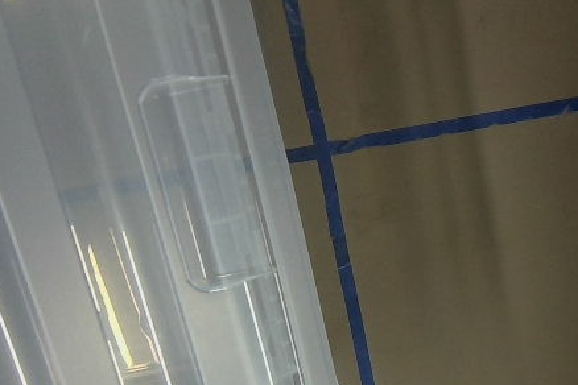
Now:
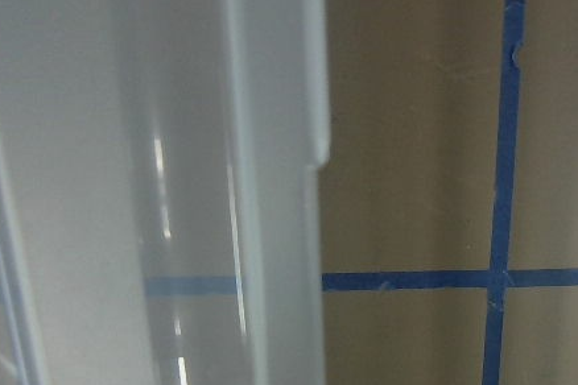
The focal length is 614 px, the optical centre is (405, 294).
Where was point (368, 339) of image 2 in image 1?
[559, 155]
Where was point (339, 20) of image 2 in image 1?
out of view
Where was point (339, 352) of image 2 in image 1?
[539, 170]
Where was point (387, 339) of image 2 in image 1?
[573, 154]
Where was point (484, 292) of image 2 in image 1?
out of view
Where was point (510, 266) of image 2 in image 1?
out of view
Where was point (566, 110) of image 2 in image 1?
out of view
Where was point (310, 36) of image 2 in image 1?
out of view
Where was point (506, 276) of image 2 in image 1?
out of view
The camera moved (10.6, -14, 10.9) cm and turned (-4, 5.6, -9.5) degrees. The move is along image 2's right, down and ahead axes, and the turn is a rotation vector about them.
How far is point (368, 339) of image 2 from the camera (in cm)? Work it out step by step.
Match in image 1: (559, 155)
Lens distortion: small
With the camera's turn undone = (559, 155) rotated by (4, -5.6, 9.5) degrees = (523, 135)
Disparity in y = 135 - 339 = -204 px
Pixels from centre = 135 - 294 = -159 px
Depth = (focal length * move down - pixels from centre * move ahead) / disparity = (614 * (-14) - (-159) * 10.9) / (-204) = (-8596 - (-1733.1)) / (-204) = -6862.9 / (-204) = 33.6 cm
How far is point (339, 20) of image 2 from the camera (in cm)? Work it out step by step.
Match in image 1: out of view, so can't triangulate
Depth ≈ 28.7 cm
